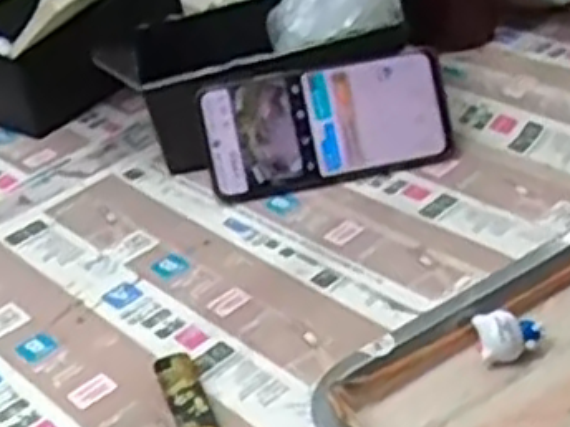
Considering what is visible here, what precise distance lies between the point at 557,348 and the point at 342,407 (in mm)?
121

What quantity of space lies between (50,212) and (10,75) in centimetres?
12.7

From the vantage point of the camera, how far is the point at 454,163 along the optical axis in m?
0.660

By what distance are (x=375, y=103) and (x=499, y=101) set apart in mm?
94

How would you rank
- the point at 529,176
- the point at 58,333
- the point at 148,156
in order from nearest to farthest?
the point at 58,333 < the point at 529,176 < the point at 148,156

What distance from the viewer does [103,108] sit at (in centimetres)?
78.5

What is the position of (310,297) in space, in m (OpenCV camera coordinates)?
(0.015, 0.048, 0.570)

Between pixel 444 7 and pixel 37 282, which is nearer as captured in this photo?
pixel 37 282

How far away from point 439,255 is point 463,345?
0.087 m

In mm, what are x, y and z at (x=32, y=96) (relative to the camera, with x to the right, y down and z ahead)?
(-186, -86, 741)

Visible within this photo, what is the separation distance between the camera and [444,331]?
1.674 ft

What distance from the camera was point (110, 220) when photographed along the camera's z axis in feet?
2.165

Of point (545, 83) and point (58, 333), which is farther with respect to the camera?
point (545, 83)

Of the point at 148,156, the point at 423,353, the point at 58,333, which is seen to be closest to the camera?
the point at 423,353

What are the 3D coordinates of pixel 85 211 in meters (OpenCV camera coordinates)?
(-0.134, -0.002, 0.672)

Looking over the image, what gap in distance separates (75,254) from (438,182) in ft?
0.776

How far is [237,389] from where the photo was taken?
0.520 meters

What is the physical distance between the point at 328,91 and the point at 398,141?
0.057 m

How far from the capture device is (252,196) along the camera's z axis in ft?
2.152

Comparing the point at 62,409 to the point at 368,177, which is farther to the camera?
the point at 368,177

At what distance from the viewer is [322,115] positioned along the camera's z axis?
655mm

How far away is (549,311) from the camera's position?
526mm

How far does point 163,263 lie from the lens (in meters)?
0.612
